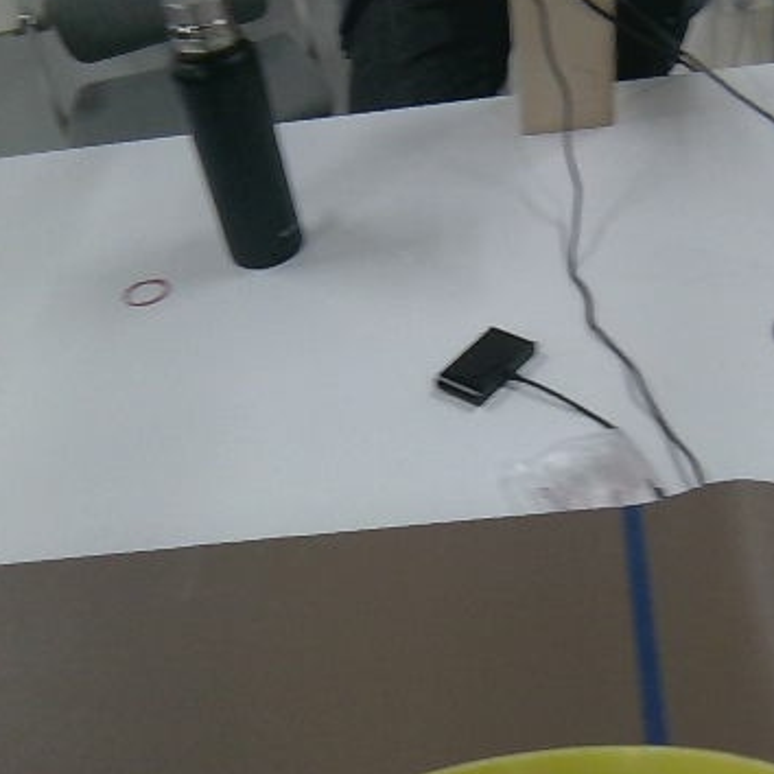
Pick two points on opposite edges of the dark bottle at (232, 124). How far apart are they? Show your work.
Actual span ≈ 6.3 cm
Edges: (194, 136), (269, 113)
Span in pixels = sqrt((269 - 194)^2 + (136 - 113)^2) = 78 px
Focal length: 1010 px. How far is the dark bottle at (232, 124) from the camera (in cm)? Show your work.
Distance = focal length * actual span / span in pixels = 1010 * 6.3 / 78 = 81.6 cm
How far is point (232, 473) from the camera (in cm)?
71.6
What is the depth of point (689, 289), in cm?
80.4
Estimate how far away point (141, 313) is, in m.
0.86
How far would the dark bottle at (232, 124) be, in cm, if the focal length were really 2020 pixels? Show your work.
Distance = focal length * actual span / span in pixels = 2020 * 6.3 / 78 = 163.2 cm
